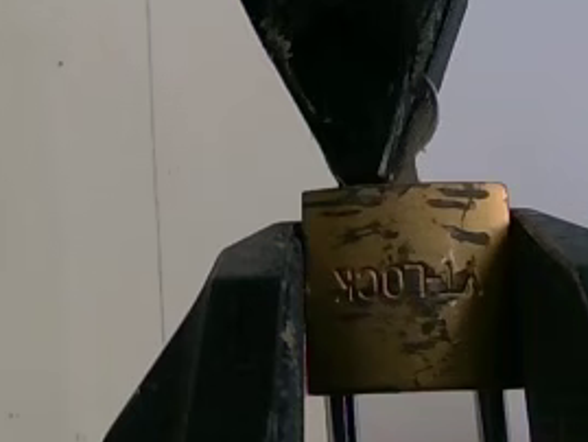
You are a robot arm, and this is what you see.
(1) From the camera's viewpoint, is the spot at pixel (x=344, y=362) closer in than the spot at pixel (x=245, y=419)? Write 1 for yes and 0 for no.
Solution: 0
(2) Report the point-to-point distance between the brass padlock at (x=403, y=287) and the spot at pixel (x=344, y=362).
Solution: ~0.010 metres
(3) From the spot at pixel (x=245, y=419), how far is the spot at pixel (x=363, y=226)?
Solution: ~0.033 metres
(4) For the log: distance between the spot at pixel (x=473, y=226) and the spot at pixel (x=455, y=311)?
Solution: ~0.010 metres
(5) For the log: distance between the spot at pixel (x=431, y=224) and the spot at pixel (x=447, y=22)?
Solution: ~0.026 metres
